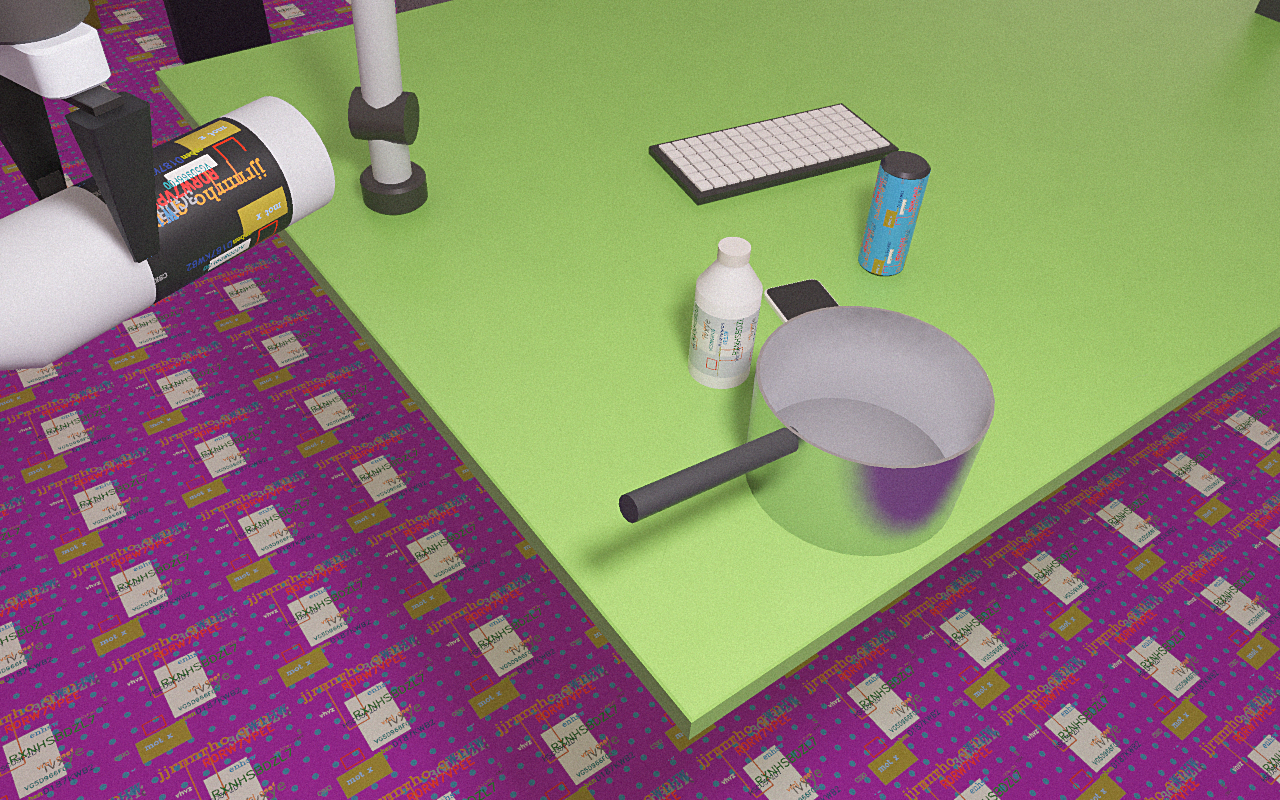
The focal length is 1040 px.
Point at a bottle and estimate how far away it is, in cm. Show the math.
Position in the image: (725, 317)
Edge pixels: (693, 309), (758, 316)
Size in the image = sqrt((758 - 693)**2 + (316 - 309)**2) = 65 px
Physical size ~ 6.1 cm
Distance = focal length * physical size / size in the image = 1040 * 6.1 / 65 = 97.6 cm
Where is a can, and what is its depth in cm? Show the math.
Position in the image: (893, 213)
Edge pixels: (876, 274), (909, 152)
Size in the image = sqrt((909 - 876)**2 + (274 - 152)**2) = 126 px
Physical size ~ 13.8 cm
Distance = focal length * physical size / size in the image = 1040 * 13.8 / 126 = 113.9 cm
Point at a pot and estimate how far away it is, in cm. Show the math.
Position in the image: (856, 412)
Edge pixels: (794, 535), (828, 307)
Size in the image = sqrt((828 - 794)**2 + (535 - 307)**2) = 231 px
Physical size ~ 21.2 cm
Distance = focal length * physical size / size in the image = 1040 * 21.2 / 231 = 95.4 cm
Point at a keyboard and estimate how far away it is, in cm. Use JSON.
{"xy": [770, 153], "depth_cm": 132.3}
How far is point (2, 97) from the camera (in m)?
0.627
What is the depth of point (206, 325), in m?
2.378
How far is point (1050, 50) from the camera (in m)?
1.616
